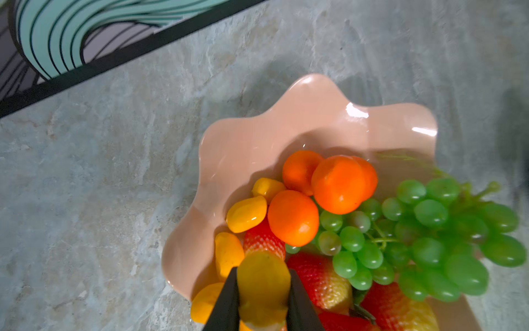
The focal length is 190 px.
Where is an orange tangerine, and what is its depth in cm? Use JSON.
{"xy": [339, 177], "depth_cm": 13.8}
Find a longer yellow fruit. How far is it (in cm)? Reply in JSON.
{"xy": [247, 213], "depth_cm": 16.3}
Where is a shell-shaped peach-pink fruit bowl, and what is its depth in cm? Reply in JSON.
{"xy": [313, 120], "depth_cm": 17.7}
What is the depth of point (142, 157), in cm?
21.4
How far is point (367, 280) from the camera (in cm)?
14.8
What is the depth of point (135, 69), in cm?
22.9
